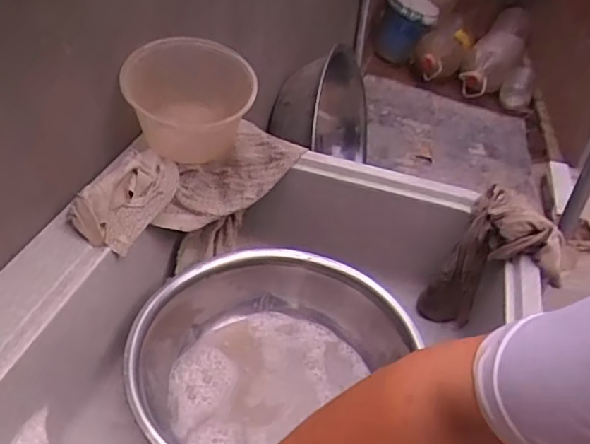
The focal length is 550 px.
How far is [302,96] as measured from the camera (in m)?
1.261

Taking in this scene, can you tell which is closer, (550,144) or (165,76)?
(165,76)

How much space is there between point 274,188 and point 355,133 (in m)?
0.950

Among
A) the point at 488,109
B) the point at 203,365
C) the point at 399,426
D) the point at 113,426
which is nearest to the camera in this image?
the point at 399,426

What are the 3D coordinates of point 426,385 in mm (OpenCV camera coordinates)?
(79, 98, 331)

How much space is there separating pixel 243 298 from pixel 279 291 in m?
0.052

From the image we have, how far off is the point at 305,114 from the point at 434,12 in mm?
1690

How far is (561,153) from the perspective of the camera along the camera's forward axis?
7.703ft

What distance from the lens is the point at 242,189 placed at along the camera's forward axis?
767mm

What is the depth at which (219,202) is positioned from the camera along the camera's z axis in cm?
75.5

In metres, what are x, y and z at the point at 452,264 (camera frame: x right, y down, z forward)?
(0.218, 0.059, 0.762)

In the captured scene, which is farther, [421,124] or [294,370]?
[421,124]

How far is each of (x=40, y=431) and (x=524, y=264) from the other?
0.555 meters

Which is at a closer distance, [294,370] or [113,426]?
[113,426]

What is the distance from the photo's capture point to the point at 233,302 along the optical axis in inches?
31.46

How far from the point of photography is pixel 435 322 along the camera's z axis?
815 mm

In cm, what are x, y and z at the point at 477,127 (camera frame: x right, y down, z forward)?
(81.2, -41.9, 245.6)

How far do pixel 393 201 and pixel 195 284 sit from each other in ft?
0.975

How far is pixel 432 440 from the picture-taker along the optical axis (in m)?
0.327

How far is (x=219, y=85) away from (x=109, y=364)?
1.279 feet

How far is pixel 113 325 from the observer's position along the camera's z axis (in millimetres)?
667

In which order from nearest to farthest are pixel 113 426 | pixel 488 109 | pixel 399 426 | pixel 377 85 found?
pixel 399 426 < pixel 113 426 < pixel 377 85 < pixel 488 109

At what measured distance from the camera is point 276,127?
4.570 ft
